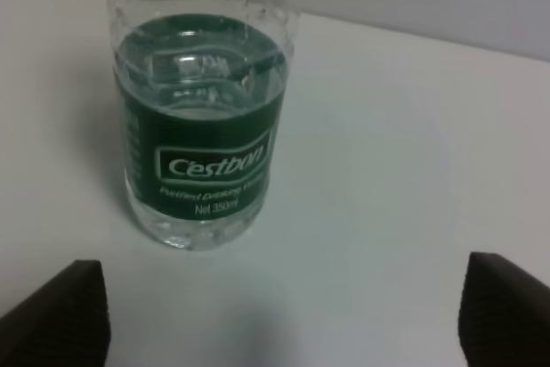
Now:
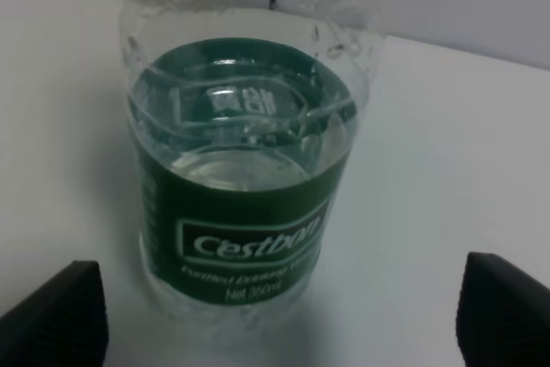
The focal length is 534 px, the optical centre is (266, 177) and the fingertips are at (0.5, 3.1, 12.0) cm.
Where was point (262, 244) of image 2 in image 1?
[220, 165]
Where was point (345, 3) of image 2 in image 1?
out of view
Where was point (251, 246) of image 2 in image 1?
[212, 166]
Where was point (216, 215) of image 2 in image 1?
[184, 140]
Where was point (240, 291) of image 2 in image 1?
[206, 207]
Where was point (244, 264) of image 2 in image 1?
[207, 182]
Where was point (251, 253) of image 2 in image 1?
[212, 172]
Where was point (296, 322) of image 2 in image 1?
[253, 238]
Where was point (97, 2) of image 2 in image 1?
out of view
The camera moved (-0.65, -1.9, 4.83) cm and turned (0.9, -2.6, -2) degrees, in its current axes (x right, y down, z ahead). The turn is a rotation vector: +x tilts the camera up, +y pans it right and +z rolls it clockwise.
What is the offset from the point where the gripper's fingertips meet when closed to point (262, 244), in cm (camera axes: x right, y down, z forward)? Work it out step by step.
Match in image 1: (220, 165)
Lens distortion: small
With the camera's turn undone = (220, 165) rotated by (-0.9, 2.6, 2) degrees = (245, 172)
Disparity in y = 172 - 244 = -72 px
Pixels from centre = 172 - 177 = -5 px
Depth = (focal length * move down - pixels from centre * move ahead) / disparity = (534 * (-1.9) - (-5) * 4.83) / (-72) = (-1014.6 - (-24.15)) / (-72) = -990.45 / (-72) = 13.8 cm
Right of the camera = (x - centre x) * depth / focal length = (262 - 266) * 13.8 / 534 = -0.1 cm
Down from the camera = (y - centre y) * depth / focal length = (244 - 177) * 13.8 / 534 = 1.7 cm
From the fingertips = (right, down, depth) - fingertips = (-0.1, 1.7, 13.8) - (0.5, 3.1, 12.0) = (-0.6, -1.4, 1.8) cm
Between the fingers? no
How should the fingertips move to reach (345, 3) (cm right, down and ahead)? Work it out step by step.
Match in image 1: out of view, so can't triangulate
Estimated depth ~ 31.3 cm
Right of the camera = (x - centre x) * depth / focal length = (345 - 266) * 31.3 / 534 = 4.6 cm
Down from the camera = (y - centre y) * depth / focal length = (3 - 177) * 31.3 / 534 = -10.2 cm
From the fingertips = (right, down, depth) - fingertips = (4.6, -10.2, 31.3) - (0.5, 3.1, 12.0) = (4.1, -13.3, 19.3) cm
Between the fingers? no
